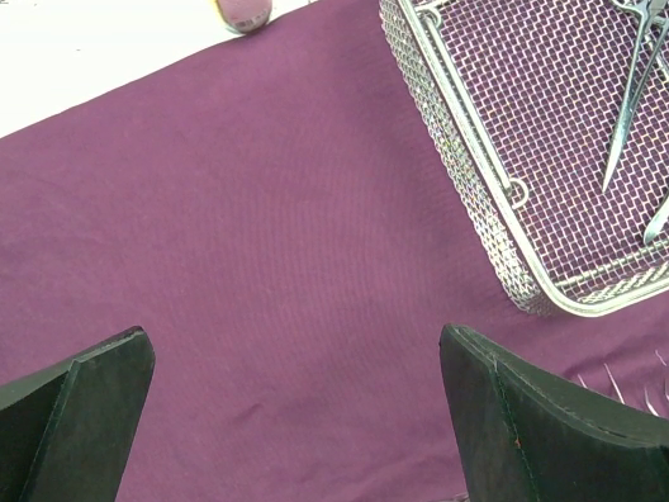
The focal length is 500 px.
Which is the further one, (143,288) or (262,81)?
(262,81)

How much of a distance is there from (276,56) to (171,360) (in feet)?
0.706

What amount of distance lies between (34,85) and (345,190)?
230 millimetres

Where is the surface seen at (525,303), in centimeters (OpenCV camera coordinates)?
(11.1, 3.1, 29.1)

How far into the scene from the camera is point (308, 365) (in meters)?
0.305

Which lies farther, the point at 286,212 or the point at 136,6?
the point at 136,6

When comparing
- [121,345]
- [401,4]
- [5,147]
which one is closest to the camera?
[121,345]

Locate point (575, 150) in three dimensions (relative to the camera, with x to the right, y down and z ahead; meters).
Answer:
(0.158, -0.066, 0.332)

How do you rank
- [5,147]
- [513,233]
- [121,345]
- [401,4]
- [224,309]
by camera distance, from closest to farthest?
[121,345] < [513,233] < [401,4] < [224,309] < [5,147]

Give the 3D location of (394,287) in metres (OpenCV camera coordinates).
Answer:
(0.038, 0.023, 0.314)

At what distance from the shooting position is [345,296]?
12.34 inches

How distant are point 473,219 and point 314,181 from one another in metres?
0.104

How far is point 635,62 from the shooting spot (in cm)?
33.7

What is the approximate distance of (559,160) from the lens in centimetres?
33.2

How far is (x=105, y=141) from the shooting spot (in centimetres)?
33.4

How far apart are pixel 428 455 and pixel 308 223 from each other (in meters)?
0.161

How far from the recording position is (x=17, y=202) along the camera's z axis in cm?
32.6

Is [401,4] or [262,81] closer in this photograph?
[401,4]

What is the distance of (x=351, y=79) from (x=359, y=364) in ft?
0.622

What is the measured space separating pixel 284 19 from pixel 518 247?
0.226 meters

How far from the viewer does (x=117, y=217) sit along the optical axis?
32.4 centimetres

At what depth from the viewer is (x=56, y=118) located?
33.7cm

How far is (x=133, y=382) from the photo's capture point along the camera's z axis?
130 millimetres
